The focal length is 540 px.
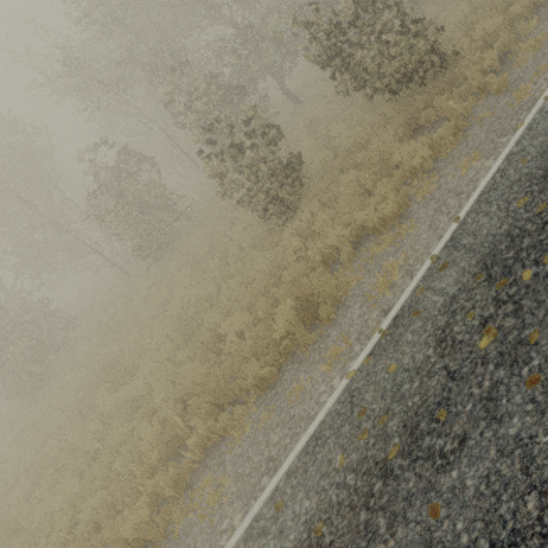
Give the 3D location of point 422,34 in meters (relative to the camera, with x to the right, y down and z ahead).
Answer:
(3.43, -5.55, 11.53)

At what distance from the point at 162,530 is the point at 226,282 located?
653 centimetres

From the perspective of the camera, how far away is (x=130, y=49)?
21.7m

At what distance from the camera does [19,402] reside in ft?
78.8

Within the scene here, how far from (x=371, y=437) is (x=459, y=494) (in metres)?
1.41

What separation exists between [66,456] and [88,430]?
201 centimetres

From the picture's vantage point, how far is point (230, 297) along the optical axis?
1292cm

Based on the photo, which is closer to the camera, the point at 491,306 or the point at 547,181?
the point at 491,306

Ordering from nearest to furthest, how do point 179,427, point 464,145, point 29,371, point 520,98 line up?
1. point 520,98
2. point 464,145
3. point 179,427
4. point 29,371

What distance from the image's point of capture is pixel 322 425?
6658 mm

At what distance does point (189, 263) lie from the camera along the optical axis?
1794cm

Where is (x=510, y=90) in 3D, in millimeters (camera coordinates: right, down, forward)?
(4252, -3315, 8937)

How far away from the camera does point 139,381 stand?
12971mm

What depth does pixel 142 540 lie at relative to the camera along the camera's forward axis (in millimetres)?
8461

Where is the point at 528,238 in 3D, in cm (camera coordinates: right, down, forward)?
(282, -40, 568)

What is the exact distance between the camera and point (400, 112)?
1244 centimetres

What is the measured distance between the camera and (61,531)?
11.4 m

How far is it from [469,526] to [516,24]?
10.2 m

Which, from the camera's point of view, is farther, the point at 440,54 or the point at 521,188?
the point at 440,54

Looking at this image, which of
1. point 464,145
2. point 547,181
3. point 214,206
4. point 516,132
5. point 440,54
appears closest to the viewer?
point 547,181

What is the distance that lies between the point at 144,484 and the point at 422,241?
593 centimetres

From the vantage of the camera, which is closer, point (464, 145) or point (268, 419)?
point (268, 419)
